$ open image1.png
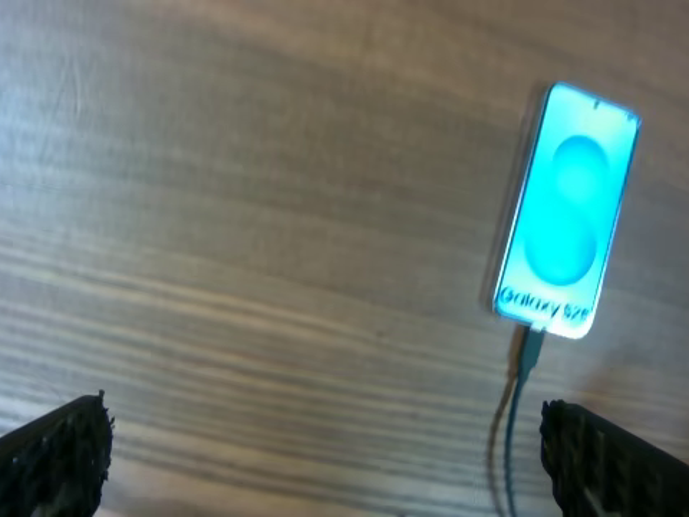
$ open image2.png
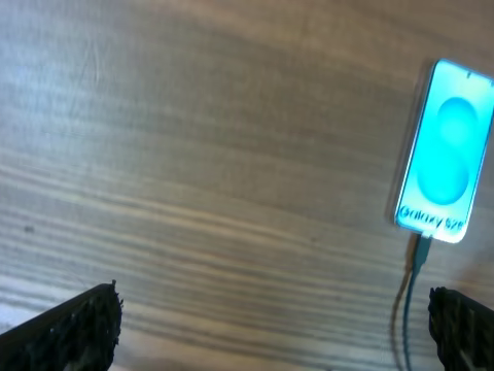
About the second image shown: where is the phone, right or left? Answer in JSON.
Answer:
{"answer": "right"}
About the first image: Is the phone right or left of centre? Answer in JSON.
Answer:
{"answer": "right"}
